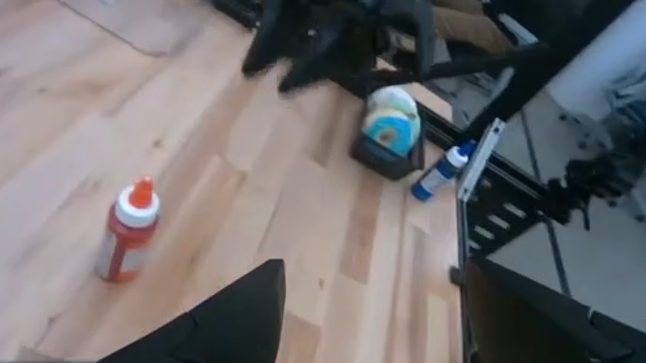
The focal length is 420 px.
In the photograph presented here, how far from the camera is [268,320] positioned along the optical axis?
0.09 m

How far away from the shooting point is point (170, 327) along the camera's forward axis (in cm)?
6.9

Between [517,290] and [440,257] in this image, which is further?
[440,257]

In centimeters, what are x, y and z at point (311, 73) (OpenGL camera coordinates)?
(-0.8, 7.9, -31.6)

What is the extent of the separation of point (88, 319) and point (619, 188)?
832 mm

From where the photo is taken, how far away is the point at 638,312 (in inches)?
101.77

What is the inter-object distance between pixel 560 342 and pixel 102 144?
18.15 inches

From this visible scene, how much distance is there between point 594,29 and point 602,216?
3.30m

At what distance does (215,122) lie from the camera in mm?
539

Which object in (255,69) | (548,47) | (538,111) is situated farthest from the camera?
(538,111)

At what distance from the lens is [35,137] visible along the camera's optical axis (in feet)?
1.34

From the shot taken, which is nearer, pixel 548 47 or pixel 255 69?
pixel 255 69

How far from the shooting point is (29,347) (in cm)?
30.1

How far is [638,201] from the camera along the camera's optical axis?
369.2cm

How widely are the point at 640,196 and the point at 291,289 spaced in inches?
182.95

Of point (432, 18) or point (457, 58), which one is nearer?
point (432, 18)

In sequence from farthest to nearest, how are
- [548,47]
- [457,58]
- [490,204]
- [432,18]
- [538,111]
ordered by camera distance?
[538,111] > [490,204] > [457,58] > [548,47] > [432,18]

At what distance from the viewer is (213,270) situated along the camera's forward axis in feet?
1.34

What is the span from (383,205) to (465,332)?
0.653 feet

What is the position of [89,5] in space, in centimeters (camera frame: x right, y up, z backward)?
(-29.7, 22.3, -55.9)

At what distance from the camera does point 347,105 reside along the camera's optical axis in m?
0.72

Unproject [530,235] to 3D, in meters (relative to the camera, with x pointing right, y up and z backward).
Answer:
(1.290, -0.337, -2.551)

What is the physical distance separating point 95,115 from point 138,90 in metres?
0.07
